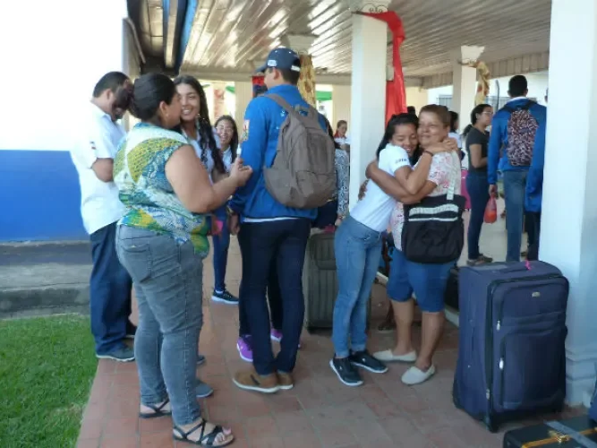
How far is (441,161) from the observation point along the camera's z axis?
274cm

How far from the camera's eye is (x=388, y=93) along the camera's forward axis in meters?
5.61

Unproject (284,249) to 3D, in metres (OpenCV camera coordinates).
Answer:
(-0.07, 0.13, 2.69)

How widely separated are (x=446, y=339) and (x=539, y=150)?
4.88ft

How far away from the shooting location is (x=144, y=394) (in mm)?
2587

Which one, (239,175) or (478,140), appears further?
(478,140)

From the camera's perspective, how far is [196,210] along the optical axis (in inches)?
83.8

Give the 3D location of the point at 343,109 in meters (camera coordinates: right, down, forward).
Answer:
(1.57, -4.02, 19.20)

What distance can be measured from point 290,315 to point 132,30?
7.30 meters

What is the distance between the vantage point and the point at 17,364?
3.20 m

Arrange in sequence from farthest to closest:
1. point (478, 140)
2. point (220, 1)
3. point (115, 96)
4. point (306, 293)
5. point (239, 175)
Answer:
point (220, 1) > point (478, 140) > point (306, 293) > point (115, 96) > point (239, 175)

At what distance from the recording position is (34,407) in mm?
2705

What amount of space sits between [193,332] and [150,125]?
0.88m

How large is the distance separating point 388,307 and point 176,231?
2311 millimetres

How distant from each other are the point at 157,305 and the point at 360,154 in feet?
12.0

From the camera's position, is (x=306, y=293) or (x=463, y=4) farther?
(x=463, y=4)

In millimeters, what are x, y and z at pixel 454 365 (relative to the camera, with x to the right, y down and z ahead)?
(923, 836, 3237)

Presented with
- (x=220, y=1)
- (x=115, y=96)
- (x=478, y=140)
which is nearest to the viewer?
(x=115, y=96)

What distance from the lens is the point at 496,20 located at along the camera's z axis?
807 cm

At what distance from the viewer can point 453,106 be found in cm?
1169

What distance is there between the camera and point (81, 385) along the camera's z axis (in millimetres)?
2919

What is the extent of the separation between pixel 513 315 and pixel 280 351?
1203mm

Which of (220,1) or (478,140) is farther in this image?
(220,1)
